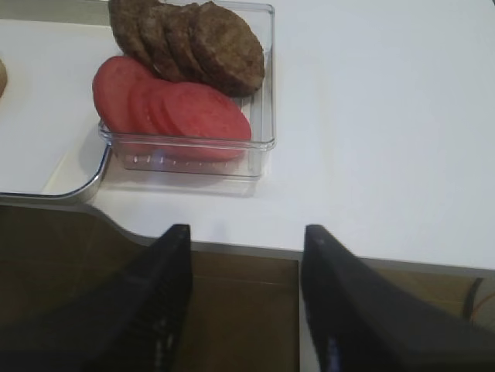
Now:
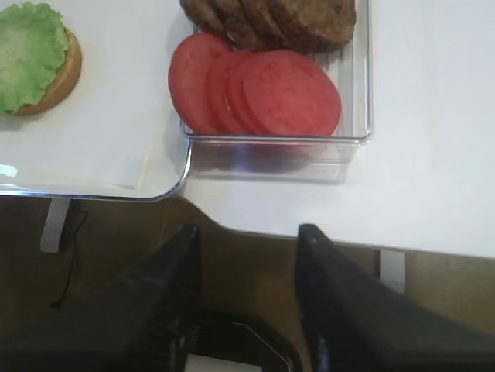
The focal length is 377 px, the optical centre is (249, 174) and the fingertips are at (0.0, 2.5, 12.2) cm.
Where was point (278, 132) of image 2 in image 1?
[193, 136]
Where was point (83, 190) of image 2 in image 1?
out of view
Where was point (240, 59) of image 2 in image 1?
[162, 84]
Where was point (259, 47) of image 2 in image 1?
[181, 79]
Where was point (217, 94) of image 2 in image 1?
[139, 105]
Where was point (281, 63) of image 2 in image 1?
[200, 92]
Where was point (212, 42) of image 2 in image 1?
[138, 68]
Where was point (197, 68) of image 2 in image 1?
[122, 83]
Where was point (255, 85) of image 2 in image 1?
[175, 101]
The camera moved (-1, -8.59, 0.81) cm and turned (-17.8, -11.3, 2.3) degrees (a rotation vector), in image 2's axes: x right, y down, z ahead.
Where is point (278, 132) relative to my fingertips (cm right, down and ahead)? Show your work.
Same point in image 1: (193, 136)
Lens distortion: small
Without the rotation = (193, 136) rotated by (17.8, 11.3, -2.3) degrees = (263, 11)
Parallax in y = 11 - 132 = -121 px
Pixels from centre = 11 - 174 = -163 px
Depth = (focal length * move down - pixels from centre * move ahead) / parallax = (377 * (-8.59) - (-163) * 0.81) / (-121) = (-3238.43 - (-132.03)) / (-121) = -3106.4 / (-121) = 25.7 cm
Right of the camera = (x - centre x) * depth / focal length = (278 - 249) * 25.7 / 377 = 2.0 cm
Down from the camera = (y - centre y) * depth / focal length = (132 - 174) * 25.7 / 377 = -2.9 cm
Offset = (right, down, depth) - fingertips = (2.0, -2.9, 25.7) - (0.0, 2.5, 12.2) = (2.0, -5.4, 13.5) cm
Between the fingers? no
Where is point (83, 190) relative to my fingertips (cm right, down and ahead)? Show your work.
Same point in image 1: out of view, so can't triangulate
Depth by eye: about 31.1 cm
Right of the camera = (x - centre x) * depth / focal length = (83 - 249) * 31.1 / 377 = -13.7 cm
Down from the camera = (y - centre y) * depth / focal length = (190 - 174) * 31.1 / 377 = 1.3 cm
Offset = (right, down, depth) - fingertips = (-13.7, 1.3, 31.1) - (0.0, 2.5, 12.2) = (-13.7, -1.2, 18.9) cm
Between the fingers? no
